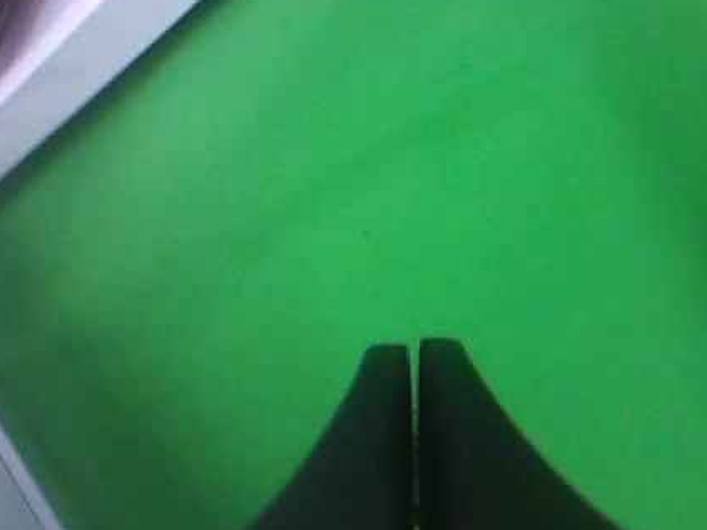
Input: Can you tell me whether the spot at pixel column 604, row 44 or the spot at pixel column 485, row 462 is closer to the camera?
Output: the spot at pixel column 485, row 462
Input: Which is more close to camera, the spot at pixel column 320, row 243 or the spot at pixel column 161, row 131?
Output: the spot at pixel column 320, row 243
Input: Is the spot at pixel column 381, row 423 in excess of 8.3 inches from the lens? True or false?
Output: false
Input: Estimate the extra distance from the camera to the spot at pixel column 86, row 375 compared with the spot at pixel column 654, row 49. Round it.
Output: 6 inches
